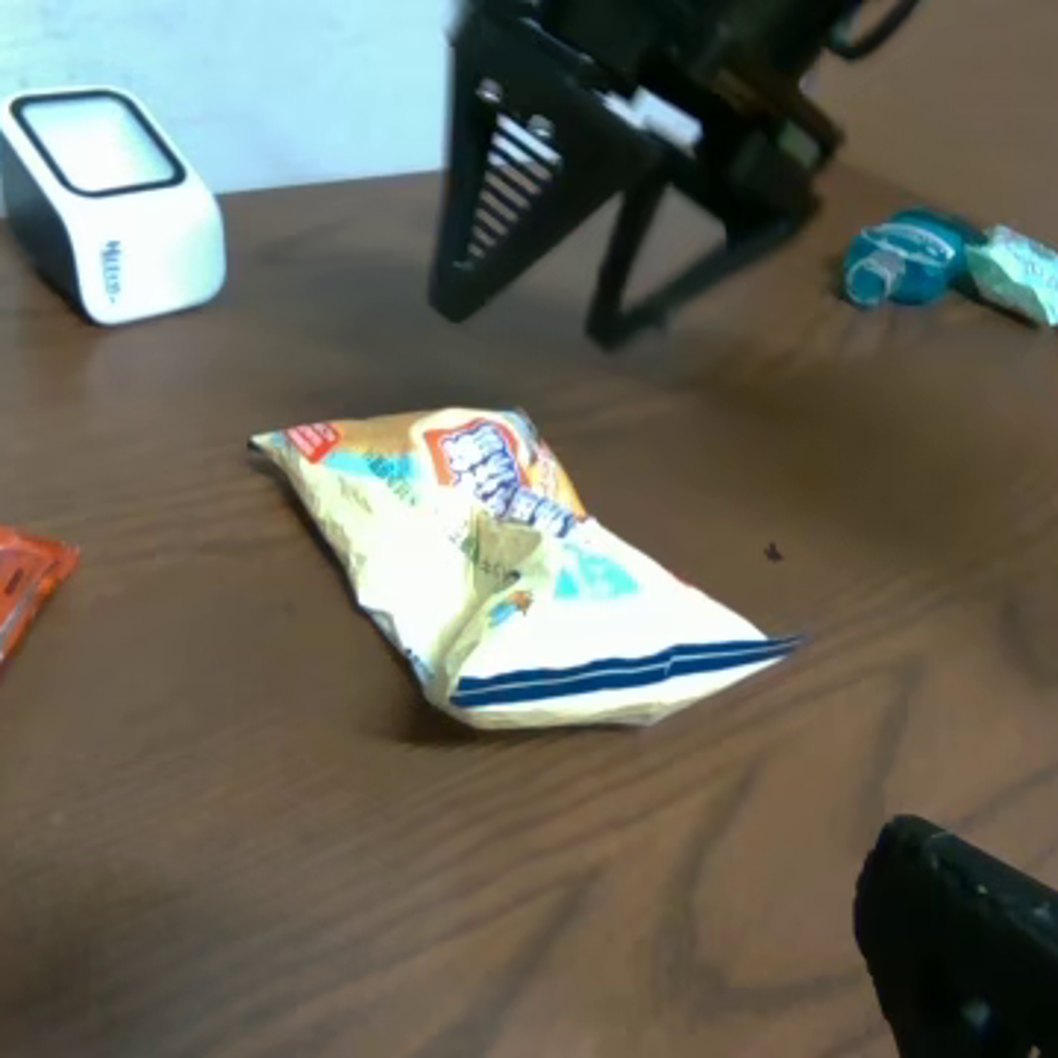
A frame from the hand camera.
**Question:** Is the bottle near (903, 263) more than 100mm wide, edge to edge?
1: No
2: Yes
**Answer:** 1

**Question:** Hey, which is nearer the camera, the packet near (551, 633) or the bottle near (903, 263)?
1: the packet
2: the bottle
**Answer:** 1

